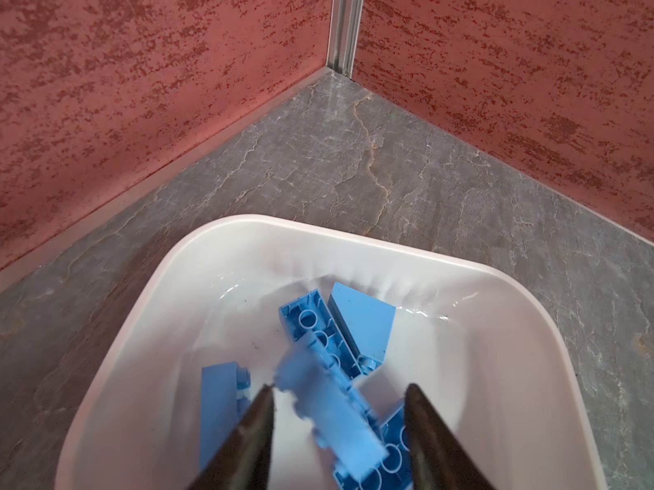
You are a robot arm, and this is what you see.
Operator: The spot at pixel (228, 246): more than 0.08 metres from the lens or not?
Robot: Yes
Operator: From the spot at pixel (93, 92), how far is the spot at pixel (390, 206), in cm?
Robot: It's about 26.6 centimetres.
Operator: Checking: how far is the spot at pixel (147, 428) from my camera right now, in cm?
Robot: Approximately 15.8 centimetres.
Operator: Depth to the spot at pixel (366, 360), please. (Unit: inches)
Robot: Roughly 7.1 inches.
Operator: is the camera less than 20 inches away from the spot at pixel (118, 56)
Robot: Yes
